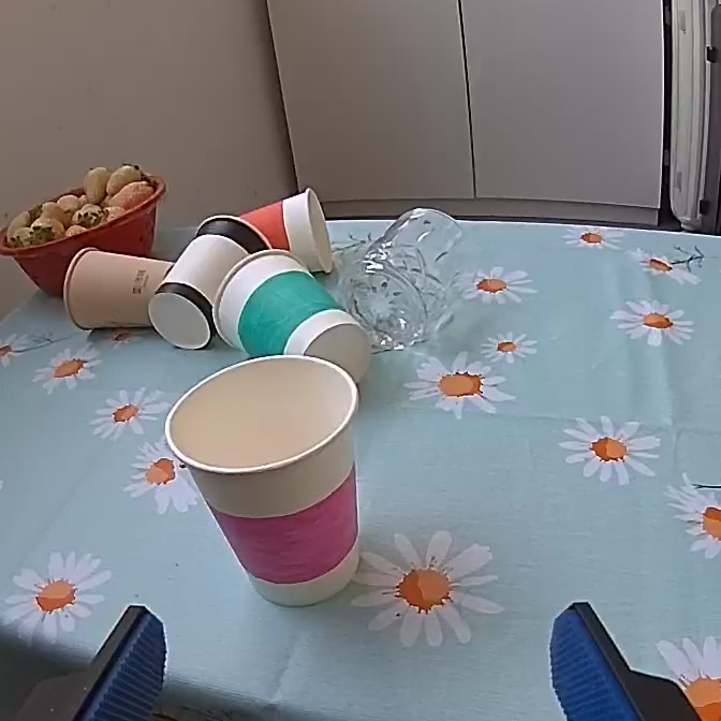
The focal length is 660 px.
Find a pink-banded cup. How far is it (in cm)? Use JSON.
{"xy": [279, 477], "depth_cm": 23.3}
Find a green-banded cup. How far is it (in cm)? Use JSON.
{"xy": [284, 306], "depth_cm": 39.2}
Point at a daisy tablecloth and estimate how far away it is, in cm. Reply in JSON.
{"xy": [575, 405], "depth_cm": 37.7}
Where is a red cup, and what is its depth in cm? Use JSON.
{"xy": [291, 227], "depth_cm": 51.0}
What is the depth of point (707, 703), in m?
0.222
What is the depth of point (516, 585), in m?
0.285
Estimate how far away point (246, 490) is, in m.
0.238
